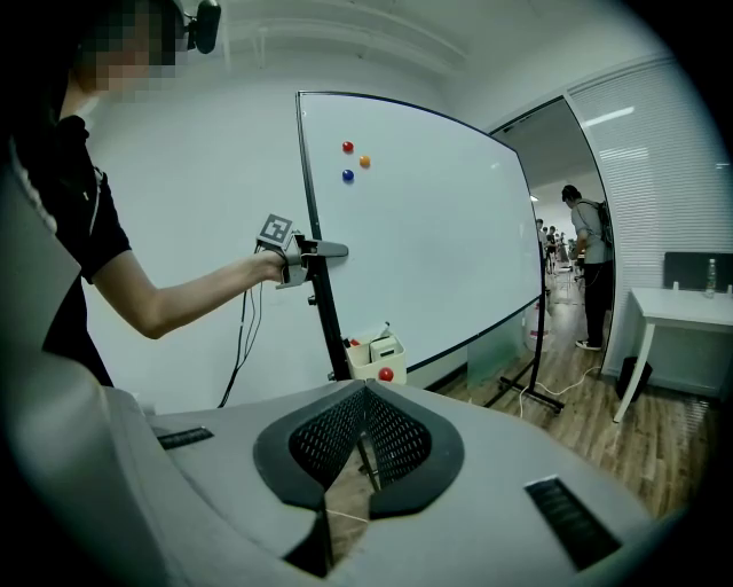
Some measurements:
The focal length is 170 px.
dist point (x=407, y=159) to the whole board near (x=434, y=241) ... 0.238 meters
Euclidean distance point (x=411, y=327) to point (x=511, y=300) ... 0.505 meters
nearer item, point (x=411, y=327) vs point (x=474, y=360) ... Point (x=411, y=327)
the whole board near (x=434, y=241) or point (x=511, y=300) in front ... The whole board near (x=434, y=241)
spatial distance point (x=401, y=245) to point (x=527, y=312) ... 1.899 meters
camera depth of point (x=401, y=245) ... 0.414 meters
point (x=474, y=360)–point (x=510, y=338) distance ... 0.558 meters
